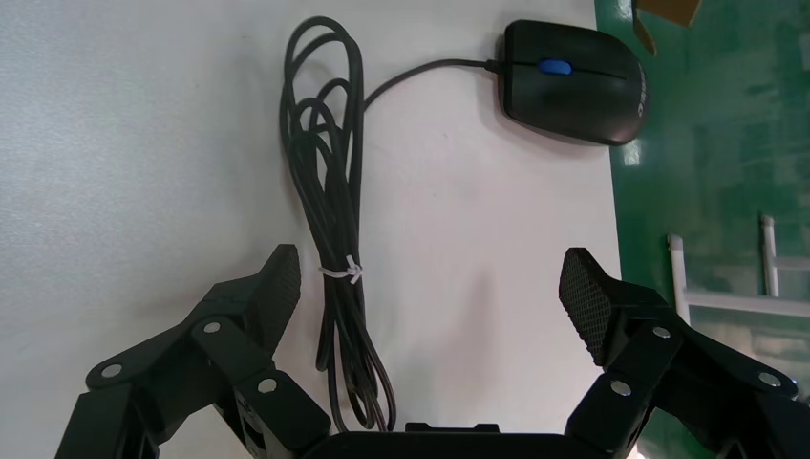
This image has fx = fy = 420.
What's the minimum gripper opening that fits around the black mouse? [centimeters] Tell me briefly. The estimated width of the black mouse is 5.9 cm.
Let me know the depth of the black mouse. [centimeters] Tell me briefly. The z-distance from the camera to the black mouse is 22.6 cm.
